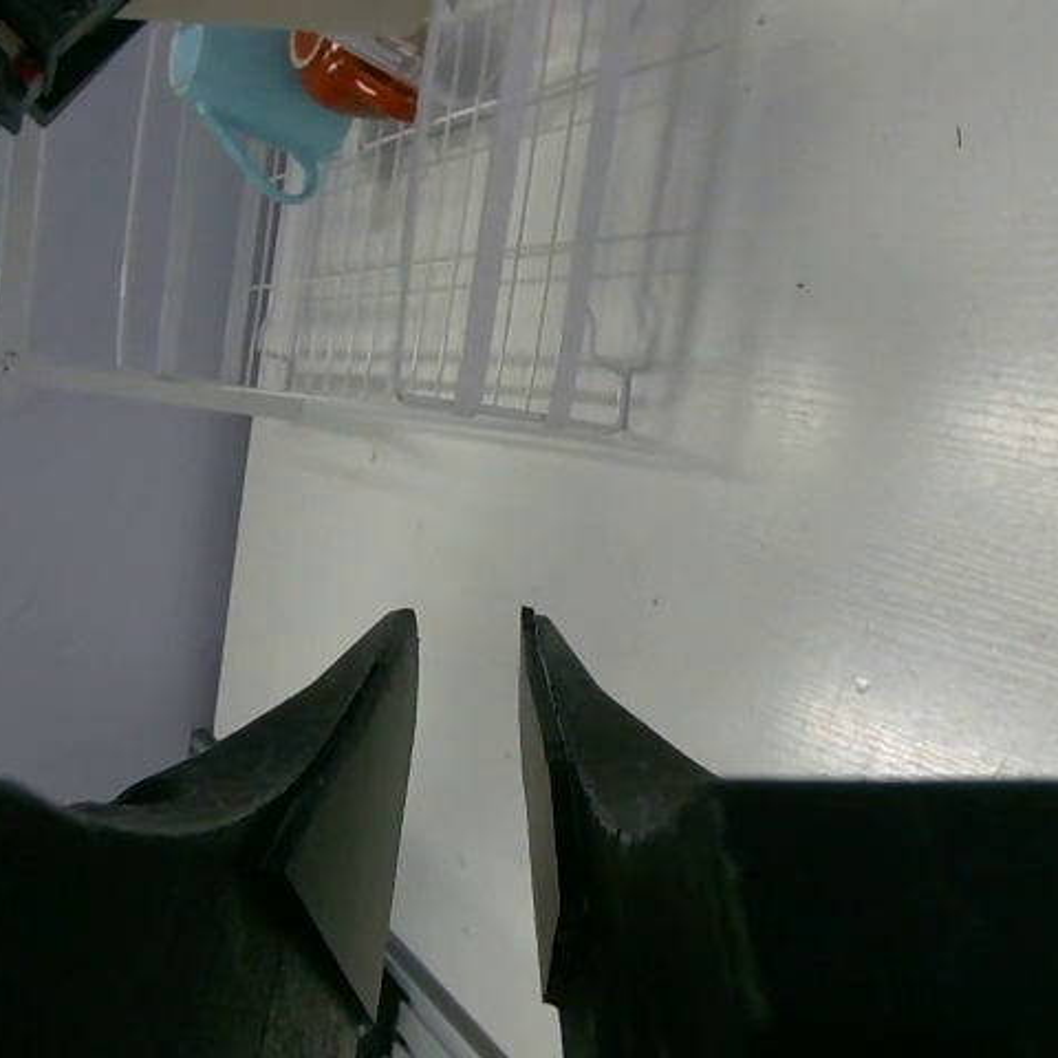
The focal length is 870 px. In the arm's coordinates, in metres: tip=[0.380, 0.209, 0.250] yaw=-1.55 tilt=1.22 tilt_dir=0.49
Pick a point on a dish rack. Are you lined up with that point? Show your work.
Dish rack: at (490, 258)
Going straight down, the gripper lands at: (1022, 627)
Gap right in the image ≈ -0.164 m
Gap up in the image ≈ 0.158 m
Image right, in the arm's axes = (cos(yaw), sin(yaw)) = (cos(-1.55), sin(-1.55)) = (0.021, -1.000)
Image up, in the arm's axes = (-sin(yaw), cos(yaw)) = (1.000, 0.021)
Move = gap right × image right + gap up × image up = -0.164 × (0.021, -1.000) + 0.158 × (1.000, 0.021) = (0.155, 0.167) m
Target = tip + move = (0.380, 0.209) + (0.155, 0.167) = (0.535, 0.376) m
Distance to move = √(0.155² + 0.167²) = 0.228 m
Lined up (within 0.02 m)? 0.228 ≥ 0.02, so no
